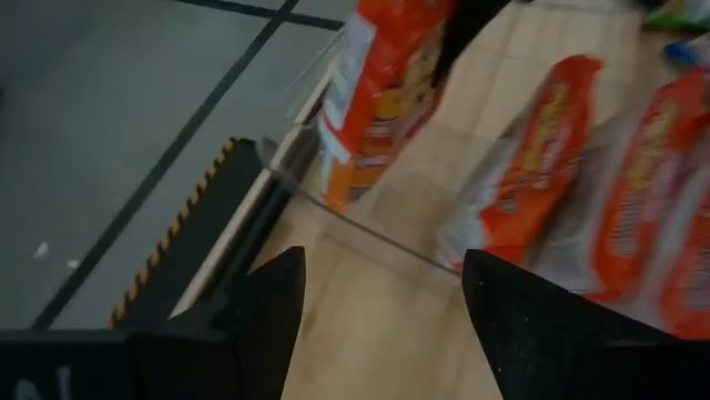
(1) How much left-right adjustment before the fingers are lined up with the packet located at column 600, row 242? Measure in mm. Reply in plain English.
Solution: The left/right displacement of the packet located at column 600, row 242 relative to the tool tip is 100 millimeters right.
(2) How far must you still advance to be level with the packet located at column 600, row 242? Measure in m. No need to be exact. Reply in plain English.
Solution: Along the tool axis, the packet located at column 600, row 242 sits beyond the tool tip by 0.05 meters.
